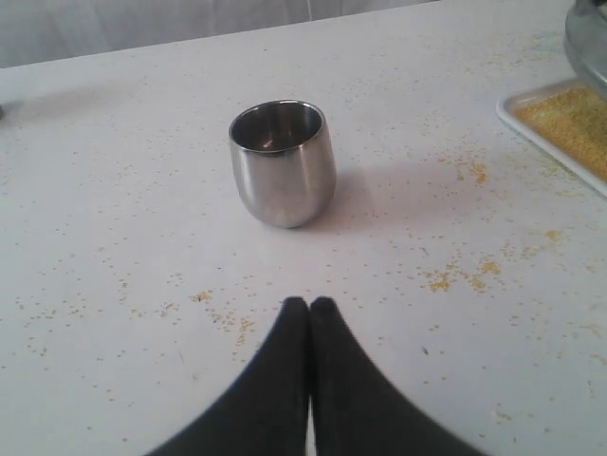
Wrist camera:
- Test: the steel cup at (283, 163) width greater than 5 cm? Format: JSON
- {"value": true}
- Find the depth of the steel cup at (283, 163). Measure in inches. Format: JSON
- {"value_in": 12.0}
